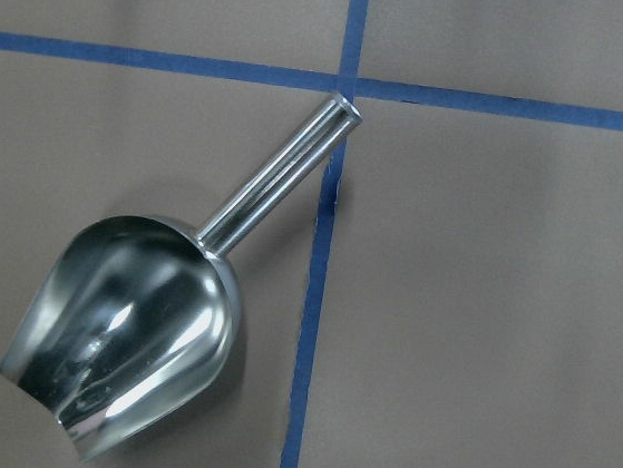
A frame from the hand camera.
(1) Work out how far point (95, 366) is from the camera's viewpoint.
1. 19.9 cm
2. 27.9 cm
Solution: 2. 27.9 cm
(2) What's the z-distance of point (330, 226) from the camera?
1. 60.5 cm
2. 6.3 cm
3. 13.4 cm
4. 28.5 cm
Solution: 4. 28.5 cm
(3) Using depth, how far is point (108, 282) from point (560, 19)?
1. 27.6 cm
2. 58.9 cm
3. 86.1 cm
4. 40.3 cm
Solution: 1. 27.6 cm
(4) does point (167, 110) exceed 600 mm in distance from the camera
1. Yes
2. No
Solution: 2. No
